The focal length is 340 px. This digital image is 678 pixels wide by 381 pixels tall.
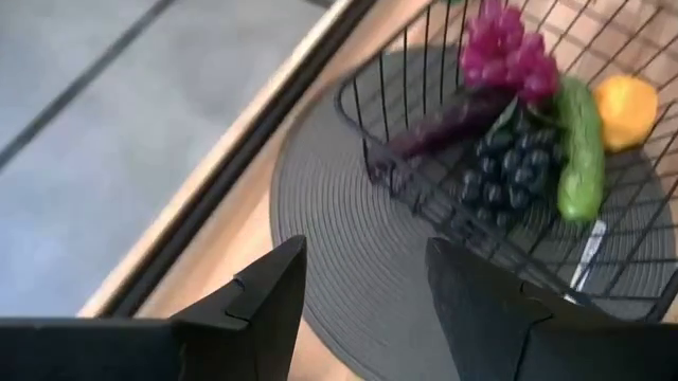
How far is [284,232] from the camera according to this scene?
32.0cm

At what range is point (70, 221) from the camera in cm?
123.0

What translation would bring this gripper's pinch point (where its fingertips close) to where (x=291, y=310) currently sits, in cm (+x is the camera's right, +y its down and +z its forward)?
(-2.2, 1.0, -2.4)

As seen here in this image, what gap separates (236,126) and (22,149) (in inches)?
60.07

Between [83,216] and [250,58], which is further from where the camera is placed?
[250,58]

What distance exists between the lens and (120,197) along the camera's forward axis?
124.9 centimetres

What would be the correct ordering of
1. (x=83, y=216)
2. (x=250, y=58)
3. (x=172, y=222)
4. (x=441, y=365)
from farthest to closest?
(x=250, y=58) > (x=83, y=216) > (x=172, y=222) > (x=441, y=365)

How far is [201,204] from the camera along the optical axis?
326 mm

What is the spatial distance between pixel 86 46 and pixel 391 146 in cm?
178.4

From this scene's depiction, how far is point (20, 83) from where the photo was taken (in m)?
1.456

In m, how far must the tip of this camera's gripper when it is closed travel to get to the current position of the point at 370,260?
0.203

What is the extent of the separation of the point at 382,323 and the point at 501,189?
151 mm

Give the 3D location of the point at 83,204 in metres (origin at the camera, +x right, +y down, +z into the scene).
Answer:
(-0.950, 0.042, 1.249)

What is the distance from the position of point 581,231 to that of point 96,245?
1401 mm

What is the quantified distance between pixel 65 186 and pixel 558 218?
1.575 m

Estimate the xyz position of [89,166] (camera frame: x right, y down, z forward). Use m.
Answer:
(-0.965, -0.103, 1.301)

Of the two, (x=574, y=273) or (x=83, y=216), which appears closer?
(x=574, y=273)

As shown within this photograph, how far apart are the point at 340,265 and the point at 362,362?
0.081 metres

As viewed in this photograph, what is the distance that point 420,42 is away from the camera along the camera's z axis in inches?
15.42

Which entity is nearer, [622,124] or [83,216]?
[622,124]

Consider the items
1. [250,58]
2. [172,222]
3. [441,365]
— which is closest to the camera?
[441,365]

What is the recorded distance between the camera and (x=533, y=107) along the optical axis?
0.306 metres

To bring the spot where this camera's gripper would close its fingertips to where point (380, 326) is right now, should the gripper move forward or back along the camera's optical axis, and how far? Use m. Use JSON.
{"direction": "forward", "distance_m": 0.178}

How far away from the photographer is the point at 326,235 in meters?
0.317

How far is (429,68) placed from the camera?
0.378m

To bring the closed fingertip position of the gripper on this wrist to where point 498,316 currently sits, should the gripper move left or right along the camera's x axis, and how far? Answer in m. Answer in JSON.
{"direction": "right", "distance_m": 0.021}

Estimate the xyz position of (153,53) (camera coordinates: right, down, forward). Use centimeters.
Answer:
(-82.0, -61.1, 148.1)
